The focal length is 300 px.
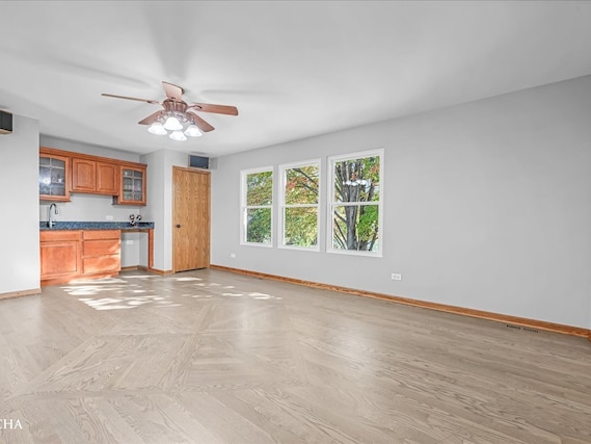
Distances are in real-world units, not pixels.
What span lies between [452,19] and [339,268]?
356cm

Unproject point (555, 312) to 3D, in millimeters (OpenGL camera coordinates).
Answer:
(2761, -965, -3336)

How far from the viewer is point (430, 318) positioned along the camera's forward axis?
3654 millimetres

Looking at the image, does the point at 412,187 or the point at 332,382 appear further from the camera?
the point at 412,187

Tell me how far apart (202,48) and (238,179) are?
3.99 metres

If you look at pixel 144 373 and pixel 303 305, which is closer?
pixel 144 373

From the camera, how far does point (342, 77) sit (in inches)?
126

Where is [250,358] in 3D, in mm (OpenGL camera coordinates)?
(-380, -1139, -2510)

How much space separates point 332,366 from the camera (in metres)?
2.39

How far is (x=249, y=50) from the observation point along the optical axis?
2.67 m

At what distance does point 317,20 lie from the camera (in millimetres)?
2306

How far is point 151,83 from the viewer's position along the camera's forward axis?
3.21 metres

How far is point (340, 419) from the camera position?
69.4 inches

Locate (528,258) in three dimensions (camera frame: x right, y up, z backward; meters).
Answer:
(2.59, -0.41, -3.49)

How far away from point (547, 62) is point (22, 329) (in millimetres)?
5801

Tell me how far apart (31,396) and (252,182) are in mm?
5039

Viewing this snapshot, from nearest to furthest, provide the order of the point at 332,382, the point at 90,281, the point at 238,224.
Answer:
the point at 332,382
the point at 90,281
the point at 238,224

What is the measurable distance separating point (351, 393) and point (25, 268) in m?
4.88

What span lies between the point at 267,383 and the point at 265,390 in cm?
9

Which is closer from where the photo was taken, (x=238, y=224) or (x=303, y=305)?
(x=303, y=305)

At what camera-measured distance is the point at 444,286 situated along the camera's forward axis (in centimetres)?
402

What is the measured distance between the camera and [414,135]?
14.1 ft

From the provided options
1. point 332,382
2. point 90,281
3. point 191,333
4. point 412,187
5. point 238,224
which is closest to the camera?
point 332,382
